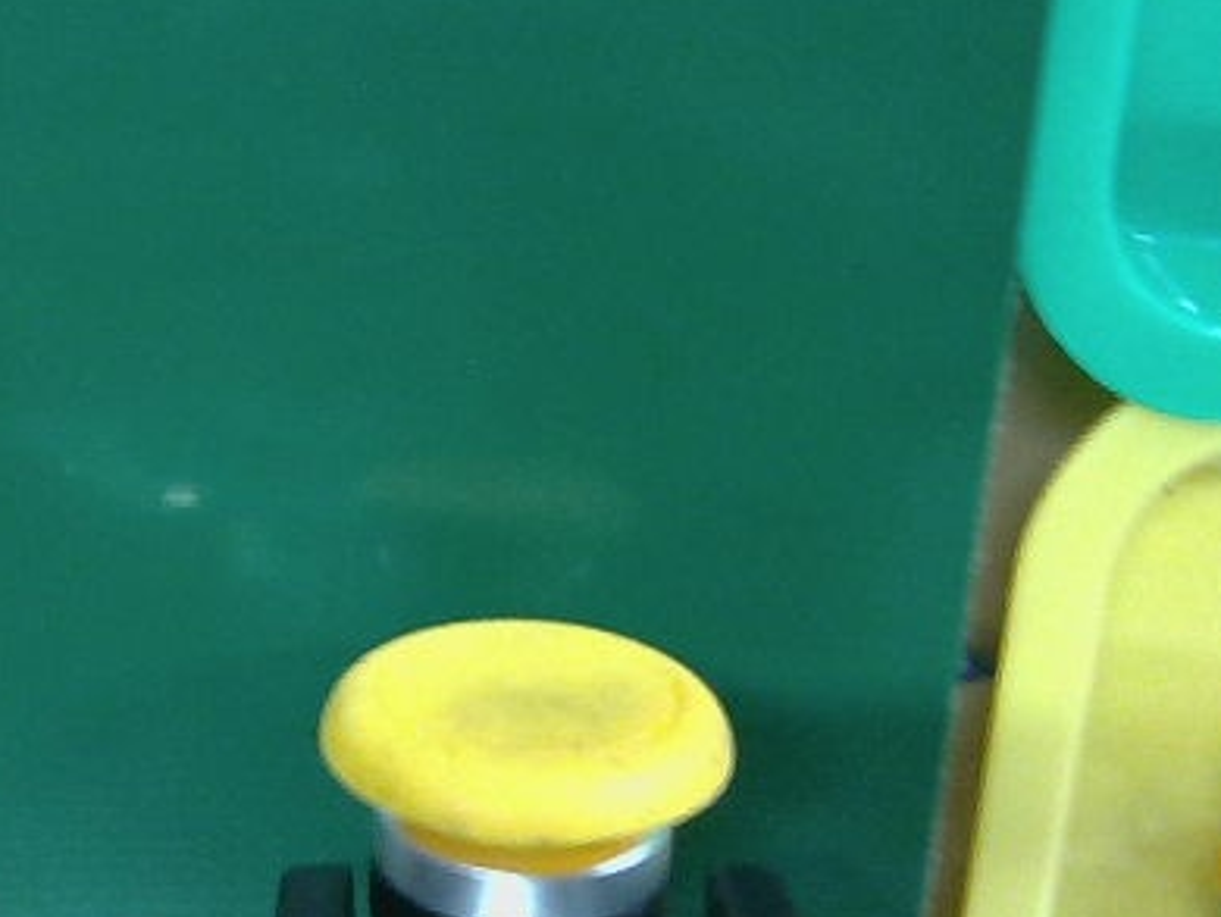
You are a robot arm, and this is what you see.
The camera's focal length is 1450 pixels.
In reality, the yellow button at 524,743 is 4.1cm wide.
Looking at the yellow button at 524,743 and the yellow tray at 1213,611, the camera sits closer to the yellow button.
